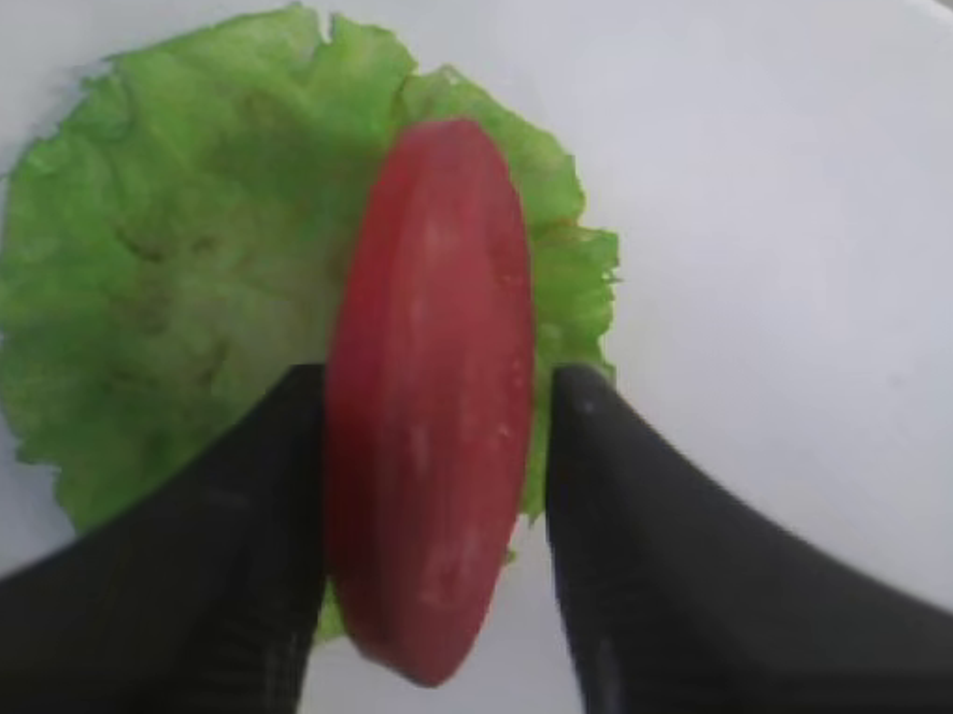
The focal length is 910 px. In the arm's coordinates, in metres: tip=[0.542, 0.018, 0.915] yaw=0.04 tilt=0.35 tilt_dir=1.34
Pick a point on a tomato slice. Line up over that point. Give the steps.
Tomato slice: pixel (430, 471)
Spot straight below the gripper: (446, 433)
Gap right in the picture ≈ -0.003 m
Gap up in the picture ≈ 0.000 m
Picture right, in the arm's axes = (cos(yaw), sin(yaw)) = (cos(0.04), sin(0.04)) = (0.999, 0.040)
Picture up, in the arm's axes = (-sin(yaw), cos(yaw)) = (-0.040, 0.999)
Move = gap right × picture right + gap up × picture up = -0.003 × (0.999, 0.040) + 0.000 × (-0.040, 0.999) = (-0.003, 0.000) m
Target = tip + move = (0.542, 0.018) + (-0.003, 0.000) = (0.539, 0.018) m
Length of the move = √((-0.003)² + 0.000²) = 0.003 m
Lined up to begin with (within 0.02 m)? 0.003 < 0.02, so yes
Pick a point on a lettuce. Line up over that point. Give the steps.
Lettuce: pixel (167, 313)
Spot straight below the gripper: (446, 433)
Gap right in the picture ≈ -0.047 m
Gap up in the picture ≈ 0.010 m
Picture right, in the arm's axes = (cos(yaw), sin(yaw)) = (cos(0.04), sin(0.04)) = (0.999, 0.040)
Picture up, in the arm's axes = (-sin(yaw), cos(yaw)) = (-0.040, 0.999)
Move = gap right × picture right + gap up × picture up = -0.047 × (0.999, 0.040) + 0.010 × (-0.040, 0.999) = (-0.047, 0.008) m
Target = tip + move = (0.542, 0.018) + (-0.047, 0.008) = (0.495, 0.026) m
Length of the move = √((-0.047)² + 0.008²) = 0.048 m
Lined up to begin with (within 0.02 m)? 0.048 ≥ 0.02, so no
